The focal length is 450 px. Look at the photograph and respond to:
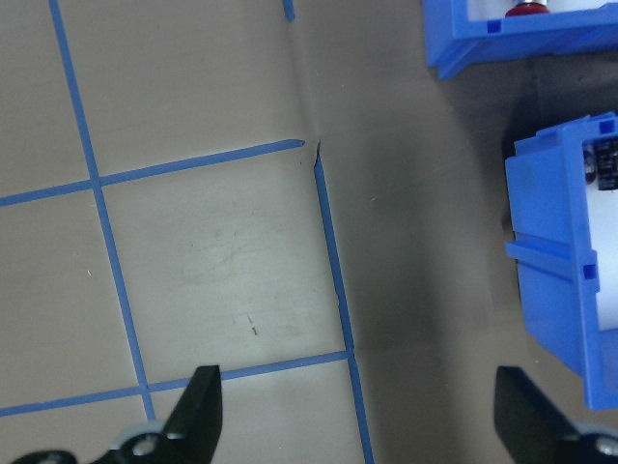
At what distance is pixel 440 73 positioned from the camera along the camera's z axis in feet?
1.48

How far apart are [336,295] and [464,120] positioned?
228 mm

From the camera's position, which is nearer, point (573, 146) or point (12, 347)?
point (573, 146)

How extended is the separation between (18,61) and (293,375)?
1.471 ft

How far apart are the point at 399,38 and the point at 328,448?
0.45 metres

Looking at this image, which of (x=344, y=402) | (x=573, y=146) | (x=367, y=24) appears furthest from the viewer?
(x=344, y=402)

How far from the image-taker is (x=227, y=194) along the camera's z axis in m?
0.48

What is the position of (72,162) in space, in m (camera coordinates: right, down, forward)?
(-0.259, -0.075, 0.482)

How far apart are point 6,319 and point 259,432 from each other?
0.31 m

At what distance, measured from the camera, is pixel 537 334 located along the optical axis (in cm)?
44.0

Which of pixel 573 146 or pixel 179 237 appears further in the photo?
pixel 179 237

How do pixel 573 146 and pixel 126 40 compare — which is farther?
pixel 126 40

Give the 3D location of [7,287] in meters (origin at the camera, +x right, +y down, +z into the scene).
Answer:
(-0.344, 0.062, 0.501)

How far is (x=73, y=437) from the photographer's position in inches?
20.41

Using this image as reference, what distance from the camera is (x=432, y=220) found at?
47.5 centimetres

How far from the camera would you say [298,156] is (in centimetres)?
47.2

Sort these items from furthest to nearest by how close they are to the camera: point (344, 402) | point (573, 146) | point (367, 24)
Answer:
point (344, 402), point (367, 24), point (573, 146)

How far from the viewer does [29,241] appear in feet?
1.62

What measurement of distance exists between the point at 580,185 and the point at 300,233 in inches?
10.39

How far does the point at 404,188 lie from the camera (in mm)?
472

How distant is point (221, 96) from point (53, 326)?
319mm

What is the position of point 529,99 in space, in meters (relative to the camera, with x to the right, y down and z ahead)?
(0.222, -0.136, 0.457)

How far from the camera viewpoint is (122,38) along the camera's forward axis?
0.47 m
